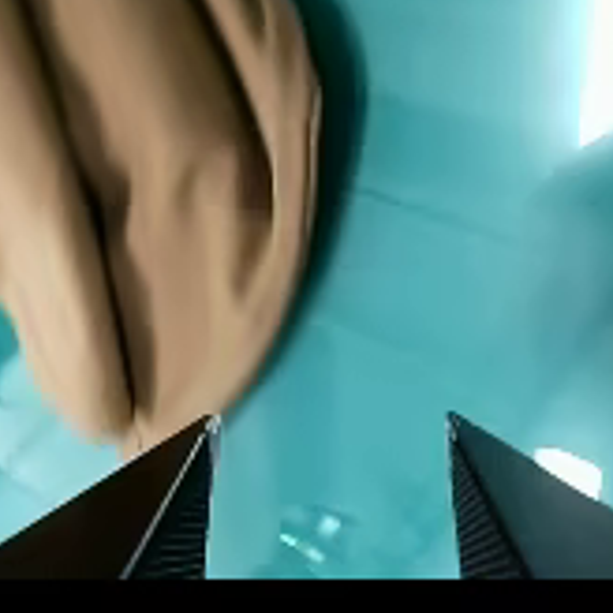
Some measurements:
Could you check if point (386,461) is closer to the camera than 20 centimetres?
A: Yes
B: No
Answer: B
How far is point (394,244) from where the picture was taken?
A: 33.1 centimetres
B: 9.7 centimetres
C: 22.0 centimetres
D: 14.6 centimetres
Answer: C
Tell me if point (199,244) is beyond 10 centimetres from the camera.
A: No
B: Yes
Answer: B
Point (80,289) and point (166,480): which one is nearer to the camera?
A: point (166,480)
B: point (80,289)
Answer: A
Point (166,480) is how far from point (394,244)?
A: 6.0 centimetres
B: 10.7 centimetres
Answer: B
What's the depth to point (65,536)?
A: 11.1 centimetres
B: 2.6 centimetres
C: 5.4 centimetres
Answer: A
